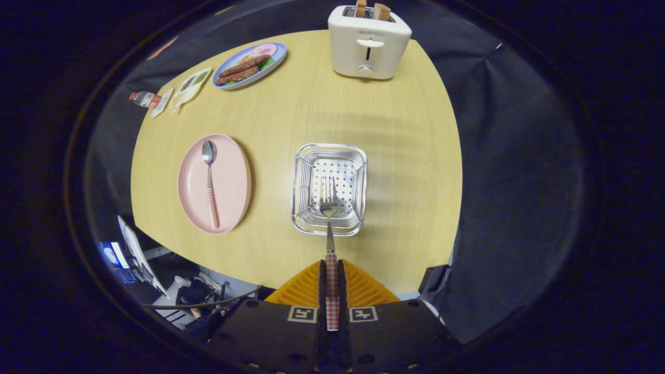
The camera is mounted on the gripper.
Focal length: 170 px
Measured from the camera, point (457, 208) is 0.27 m away.
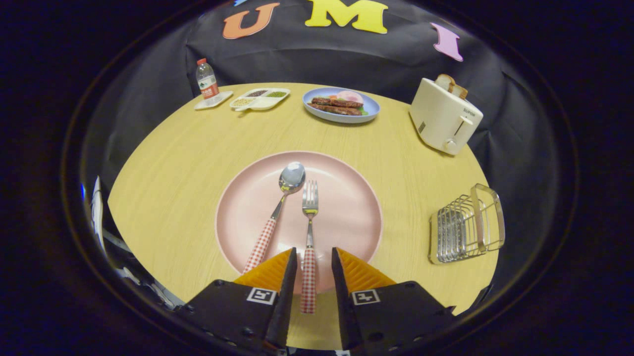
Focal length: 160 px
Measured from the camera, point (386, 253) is 0.17 m away.
